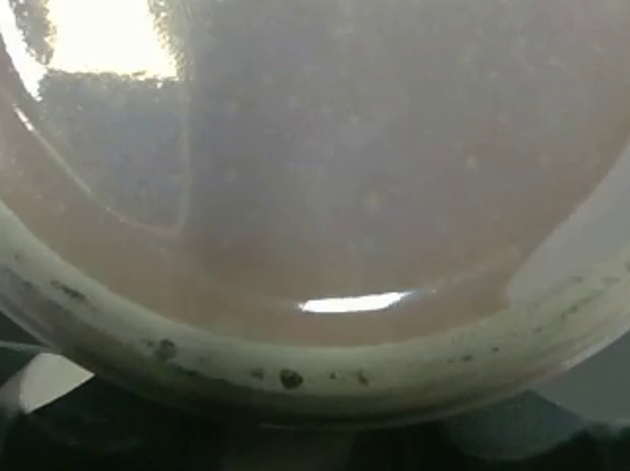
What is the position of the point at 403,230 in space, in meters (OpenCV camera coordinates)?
(0.009, -0.001, 0.082)

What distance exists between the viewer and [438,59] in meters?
0.08

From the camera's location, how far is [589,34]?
83 mm

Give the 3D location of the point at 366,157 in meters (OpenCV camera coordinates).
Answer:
(0.005, -0.008, 0.082)

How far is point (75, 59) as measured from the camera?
0.263 ft

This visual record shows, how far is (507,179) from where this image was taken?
82mm

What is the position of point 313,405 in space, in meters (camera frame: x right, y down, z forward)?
(0.000, 0.017, 0.079)

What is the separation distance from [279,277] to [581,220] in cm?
3.3

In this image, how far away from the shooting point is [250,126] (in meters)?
0.08

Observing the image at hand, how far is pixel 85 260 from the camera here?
3.08 inches

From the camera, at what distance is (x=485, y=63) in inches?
3.23

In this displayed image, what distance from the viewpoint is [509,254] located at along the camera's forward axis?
0.268ft

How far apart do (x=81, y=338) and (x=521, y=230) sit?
4.7 centimetres

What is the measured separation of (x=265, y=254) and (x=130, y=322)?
16 millimetres

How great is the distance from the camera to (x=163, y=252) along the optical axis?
81 mm

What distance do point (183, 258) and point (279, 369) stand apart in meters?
0.02

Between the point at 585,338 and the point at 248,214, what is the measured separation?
0.121ft
